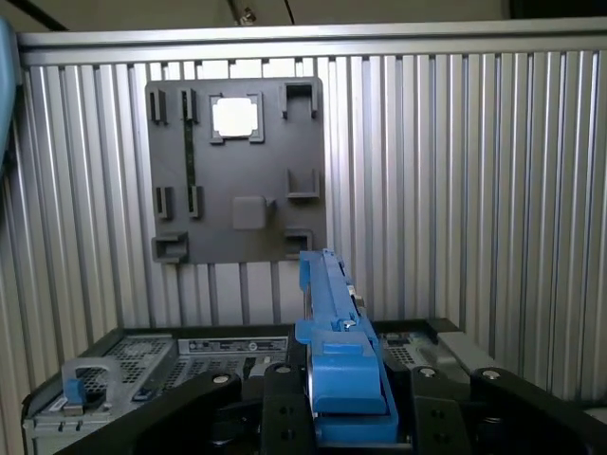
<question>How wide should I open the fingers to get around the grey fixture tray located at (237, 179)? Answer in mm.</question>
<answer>I'd say 203mm.</answer>
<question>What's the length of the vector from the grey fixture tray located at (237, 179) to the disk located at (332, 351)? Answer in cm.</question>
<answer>They're about 35.5cm apart.</answer>
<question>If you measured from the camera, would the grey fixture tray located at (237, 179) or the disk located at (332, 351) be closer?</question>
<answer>That would be the disk.</answer>
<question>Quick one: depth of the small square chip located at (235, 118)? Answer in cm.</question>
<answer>That's 43.0cm.</answer>
